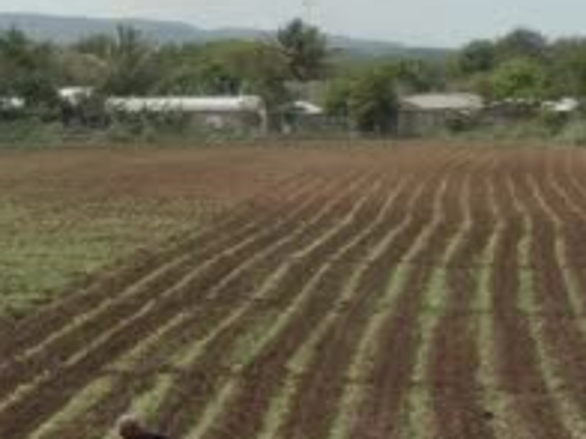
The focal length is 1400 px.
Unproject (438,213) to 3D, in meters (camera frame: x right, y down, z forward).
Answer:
(3.48, -0.15, 33.63)

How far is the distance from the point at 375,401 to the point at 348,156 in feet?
152

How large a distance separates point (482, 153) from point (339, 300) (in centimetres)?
4266

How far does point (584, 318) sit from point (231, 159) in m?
39.8

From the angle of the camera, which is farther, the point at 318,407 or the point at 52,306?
the point at 52,306

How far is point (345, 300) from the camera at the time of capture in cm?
2090

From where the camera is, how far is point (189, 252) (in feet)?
87.8

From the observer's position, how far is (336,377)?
621 inches

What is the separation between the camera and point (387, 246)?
89.5 feet

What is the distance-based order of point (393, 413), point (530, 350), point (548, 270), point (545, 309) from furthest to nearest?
point (548, 270), point (545, 309), point (530, 350), point (393, 413)

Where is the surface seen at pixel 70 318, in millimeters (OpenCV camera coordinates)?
(-3129, 1382, 19788)

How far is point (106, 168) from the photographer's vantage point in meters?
52.7

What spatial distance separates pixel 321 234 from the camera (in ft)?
96.5

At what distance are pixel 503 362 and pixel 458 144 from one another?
194 ft

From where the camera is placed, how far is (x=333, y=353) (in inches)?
669

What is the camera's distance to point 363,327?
737 inches

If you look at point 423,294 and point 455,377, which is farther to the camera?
point 423,294

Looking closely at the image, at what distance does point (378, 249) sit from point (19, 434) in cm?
1382

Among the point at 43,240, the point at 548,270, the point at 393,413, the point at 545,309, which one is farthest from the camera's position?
the point at 43,240

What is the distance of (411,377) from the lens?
51.8ft

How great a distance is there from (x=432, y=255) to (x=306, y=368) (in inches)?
397

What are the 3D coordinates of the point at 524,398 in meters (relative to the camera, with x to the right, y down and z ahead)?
(2.43, 1.88, 14.75)

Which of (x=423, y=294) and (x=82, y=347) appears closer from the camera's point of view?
(x=82, y=347)
